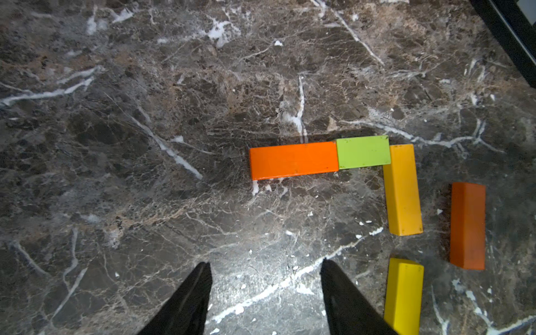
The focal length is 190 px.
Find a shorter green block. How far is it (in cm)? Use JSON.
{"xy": [363, 151], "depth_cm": 19.5}
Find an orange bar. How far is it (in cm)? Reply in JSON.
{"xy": [294, 159], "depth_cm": 18.4}
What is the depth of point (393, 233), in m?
0.21
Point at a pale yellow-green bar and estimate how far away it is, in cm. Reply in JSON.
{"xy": [406, 271], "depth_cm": 19.5}
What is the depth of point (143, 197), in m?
0.17
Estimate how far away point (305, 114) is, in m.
0.20
